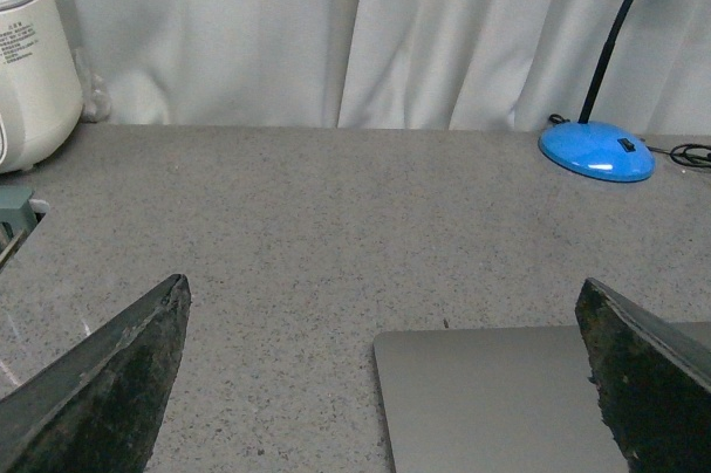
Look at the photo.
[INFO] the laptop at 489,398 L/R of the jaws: Right.
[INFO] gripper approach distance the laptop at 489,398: 0.12 m.
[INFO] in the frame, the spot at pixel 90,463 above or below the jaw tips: Below.
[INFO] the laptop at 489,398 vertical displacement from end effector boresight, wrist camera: Down: 0.20 m.
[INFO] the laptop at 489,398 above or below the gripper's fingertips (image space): Below.
